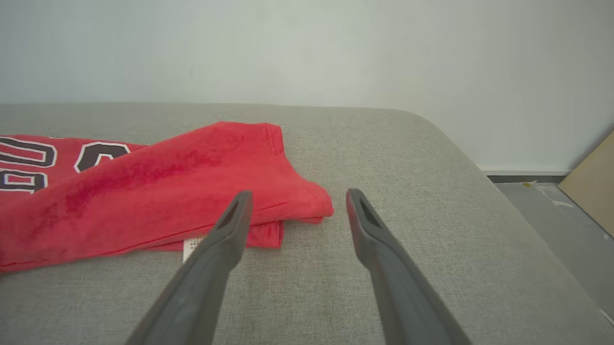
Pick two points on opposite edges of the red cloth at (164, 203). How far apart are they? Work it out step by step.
Actual size ≈ 9.6 cm
Edge pixels: (160, 142), (167, 249)
Size in pixels = √((167 - 160)² + (249 - 142)²) = 107 px
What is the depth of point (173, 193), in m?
0.20
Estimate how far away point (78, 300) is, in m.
0.16
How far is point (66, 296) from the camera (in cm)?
16.2
